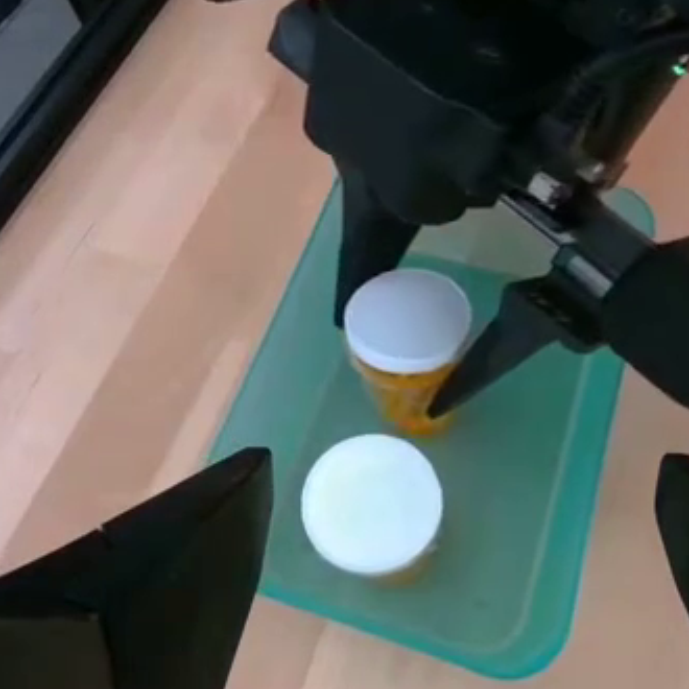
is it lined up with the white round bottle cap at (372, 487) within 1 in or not no
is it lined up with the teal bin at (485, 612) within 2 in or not no
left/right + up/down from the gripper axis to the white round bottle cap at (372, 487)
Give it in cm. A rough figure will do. left: 2 cm; down: 5 cm
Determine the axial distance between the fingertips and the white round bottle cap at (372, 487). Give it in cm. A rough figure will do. 10 cm
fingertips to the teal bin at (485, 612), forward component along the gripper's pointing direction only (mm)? 120 mm
